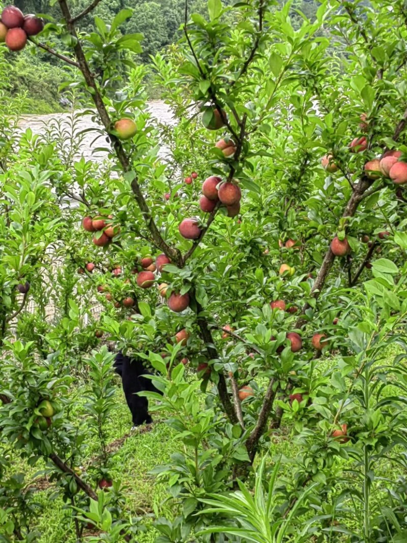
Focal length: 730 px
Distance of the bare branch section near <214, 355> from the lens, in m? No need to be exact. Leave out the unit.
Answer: 1.9
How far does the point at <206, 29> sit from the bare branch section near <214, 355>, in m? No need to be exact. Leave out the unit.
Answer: 0.8
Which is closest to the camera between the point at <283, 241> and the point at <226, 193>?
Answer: point at <226, 193>
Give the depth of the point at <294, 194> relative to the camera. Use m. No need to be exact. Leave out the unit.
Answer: 2.4
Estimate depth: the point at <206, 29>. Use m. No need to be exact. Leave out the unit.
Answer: 1.7
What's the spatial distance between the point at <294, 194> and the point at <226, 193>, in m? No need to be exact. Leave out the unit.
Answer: 0.7
